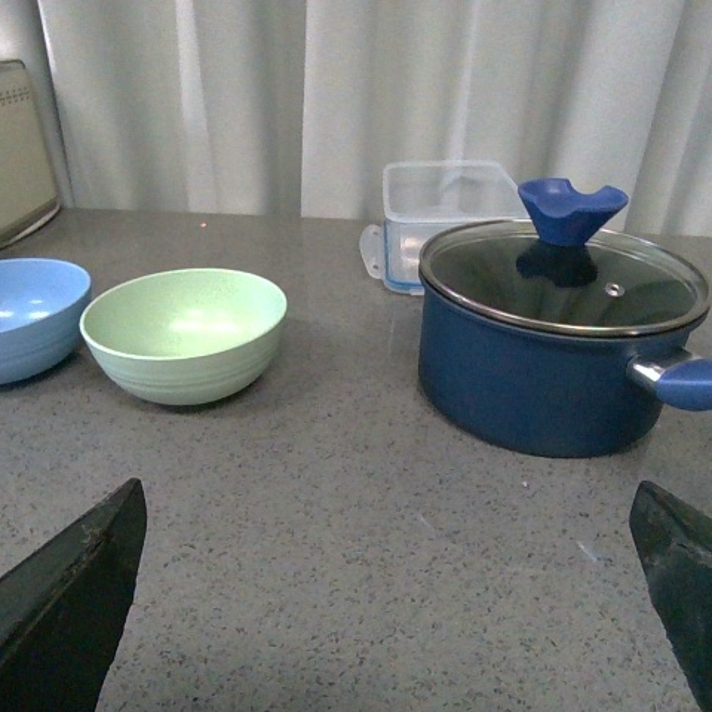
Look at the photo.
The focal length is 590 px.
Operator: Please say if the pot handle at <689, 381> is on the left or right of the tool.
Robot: Right.
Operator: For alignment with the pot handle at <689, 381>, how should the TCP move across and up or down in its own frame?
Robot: 6.4 in right, then 3.0 in down.
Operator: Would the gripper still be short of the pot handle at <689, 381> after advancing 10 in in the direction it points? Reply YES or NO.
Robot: NO.
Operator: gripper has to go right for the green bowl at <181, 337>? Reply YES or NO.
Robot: NO.
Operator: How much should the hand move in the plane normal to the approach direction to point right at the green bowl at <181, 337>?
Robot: 4.7 in left, then 5.3 in down.
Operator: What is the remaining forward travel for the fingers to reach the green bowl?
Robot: 12.5 in.
